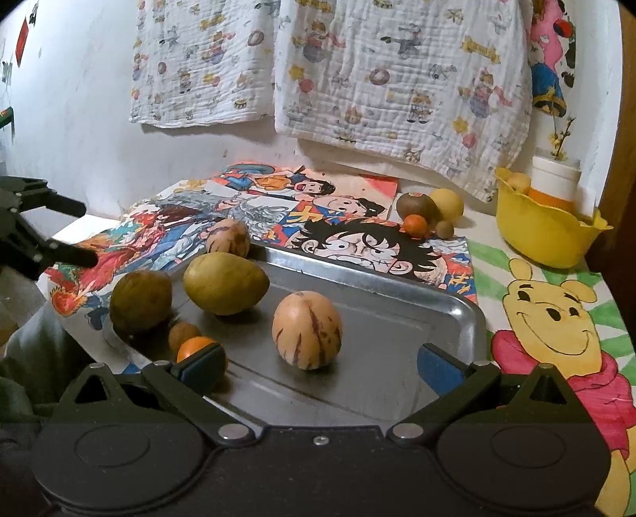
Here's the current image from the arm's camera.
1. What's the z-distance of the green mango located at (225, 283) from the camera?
22.3 cm
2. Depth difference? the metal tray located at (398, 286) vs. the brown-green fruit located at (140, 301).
8.3 cm
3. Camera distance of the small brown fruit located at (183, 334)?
19.6 cm
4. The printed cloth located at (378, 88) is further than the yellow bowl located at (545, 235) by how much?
12.7 cm
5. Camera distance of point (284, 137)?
58.4 cm
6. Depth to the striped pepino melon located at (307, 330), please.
18.4 cm
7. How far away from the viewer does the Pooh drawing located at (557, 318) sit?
26.5 cm
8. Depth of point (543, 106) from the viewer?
35.2 cm
